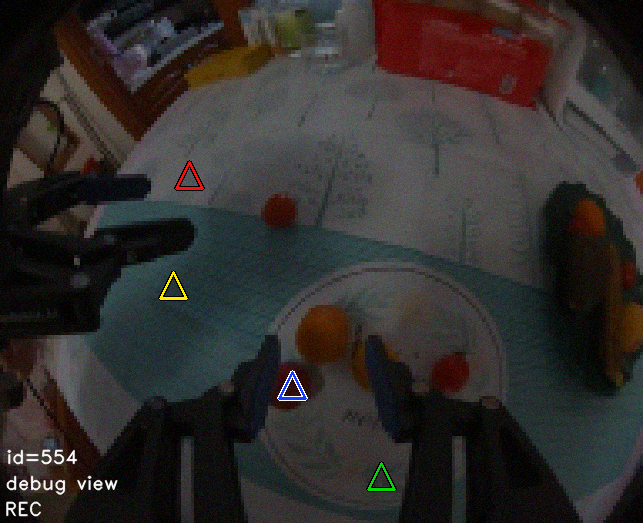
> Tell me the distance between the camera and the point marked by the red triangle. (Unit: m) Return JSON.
{"estimate_m": 0.267}
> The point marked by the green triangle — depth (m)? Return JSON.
{"estimate_m": 0.137}
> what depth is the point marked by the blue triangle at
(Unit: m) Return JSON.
{"estimate_m": 0.148}
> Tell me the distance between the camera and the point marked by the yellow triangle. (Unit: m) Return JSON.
{"estimate_m": 0.217}
